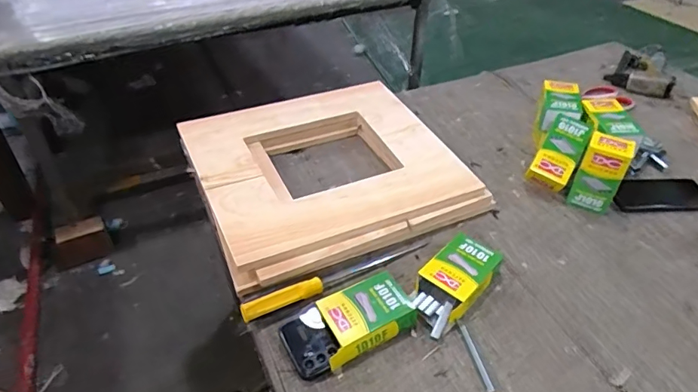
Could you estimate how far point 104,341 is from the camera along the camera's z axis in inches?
47.44

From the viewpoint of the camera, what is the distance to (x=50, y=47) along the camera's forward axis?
109.7 centimetres

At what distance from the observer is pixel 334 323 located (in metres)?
0.591

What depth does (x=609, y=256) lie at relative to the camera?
0.722 meters

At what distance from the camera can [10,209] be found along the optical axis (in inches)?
61.75

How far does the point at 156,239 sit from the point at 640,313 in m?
1.315

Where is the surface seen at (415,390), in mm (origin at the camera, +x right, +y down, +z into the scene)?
(79, 229, 559)

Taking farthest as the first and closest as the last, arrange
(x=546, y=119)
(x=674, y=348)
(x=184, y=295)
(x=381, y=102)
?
1. (x=184, y=295)
2. (x=381, y=102)
3. (x=546, y=119)
4. (x=674, y=348)

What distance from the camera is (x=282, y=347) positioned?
0.599 m

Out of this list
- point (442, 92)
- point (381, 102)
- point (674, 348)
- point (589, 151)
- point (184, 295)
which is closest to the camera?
point (674, 348)

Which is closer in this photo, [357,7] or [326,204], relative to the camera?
[326,204]

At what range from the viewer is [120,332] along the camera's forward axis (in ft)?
4.019

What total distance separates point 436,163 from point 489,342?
0.329 m

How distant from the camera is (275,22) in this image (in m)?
1.312

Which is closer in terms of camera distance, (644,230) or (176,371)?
(644,230)

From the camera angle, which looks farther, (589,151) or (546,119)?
(546,119)

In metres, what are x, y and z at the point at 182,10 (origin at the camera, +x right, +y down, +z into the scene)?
(-0.449, -0.502, 1.284)

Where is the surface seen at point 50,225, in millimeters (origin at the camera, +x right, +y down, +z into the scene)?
(-952, 92, 1512)

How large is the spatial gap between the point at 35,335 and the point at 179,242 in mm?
433

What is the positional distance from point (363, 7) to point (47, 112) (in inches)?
34.48

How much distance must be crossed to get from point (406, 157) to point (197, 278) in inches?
31.29

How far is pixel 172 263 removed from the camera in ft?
4.592

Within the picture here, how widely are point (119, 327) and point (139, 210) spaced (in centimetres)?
45.9
